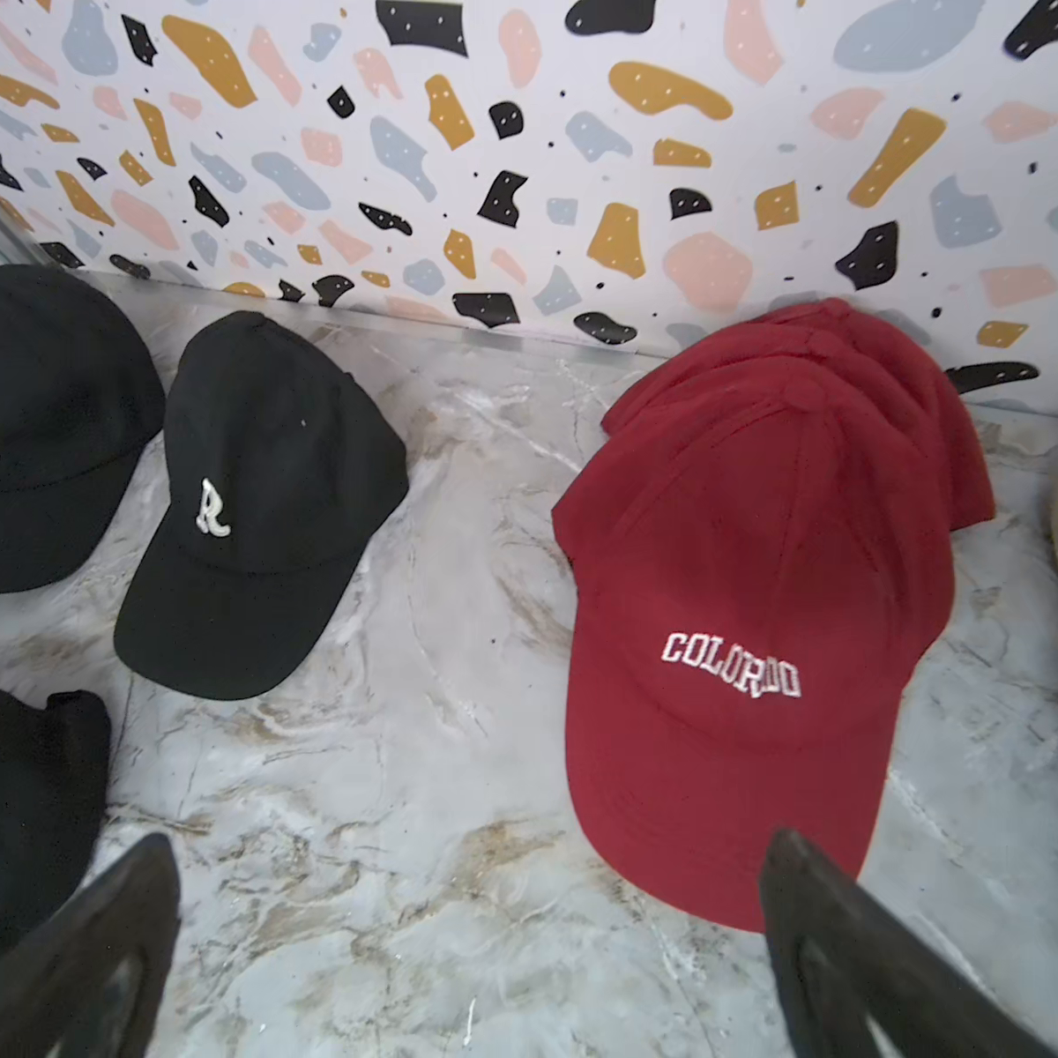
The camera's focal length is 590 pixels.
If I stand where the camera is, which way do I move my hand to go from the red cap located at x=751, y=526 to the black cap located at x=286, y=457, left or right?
Left
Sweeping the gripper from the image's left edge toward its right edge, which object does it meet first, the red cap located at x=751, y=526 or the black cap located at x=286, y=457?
The black cap
